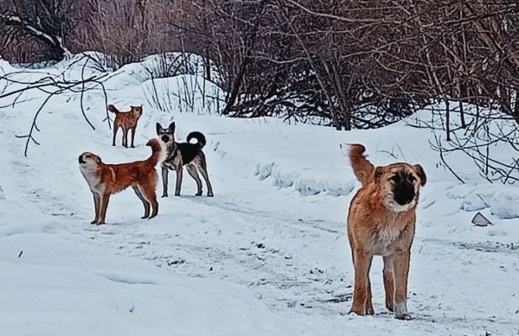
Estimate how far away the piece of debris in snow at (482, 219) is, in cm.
1025.0
